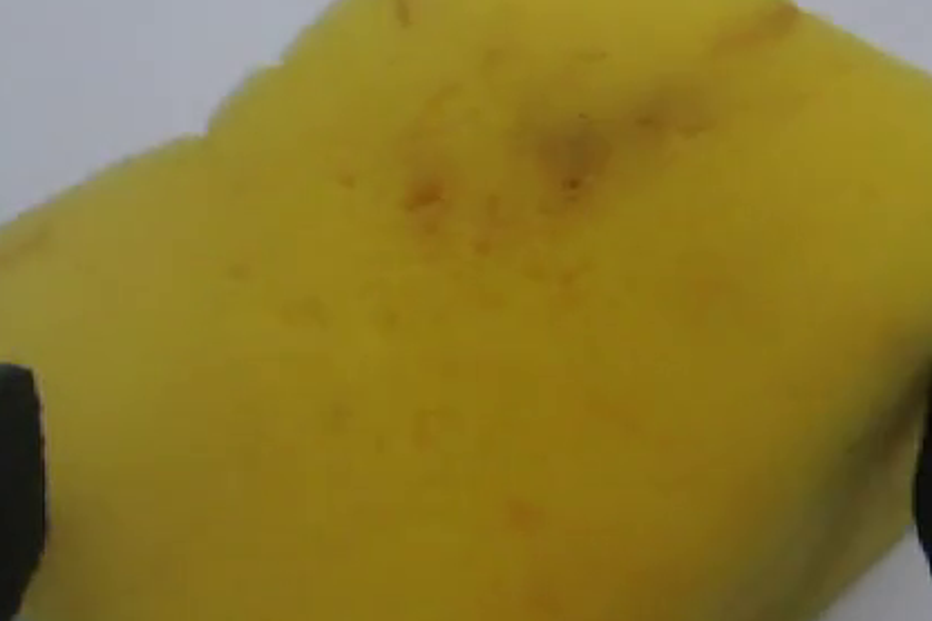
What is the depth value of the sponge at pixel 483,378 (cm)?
12.7 cm
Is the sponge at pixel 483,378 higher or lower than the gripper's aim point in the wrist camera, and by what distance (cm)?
up: 0.7 cm
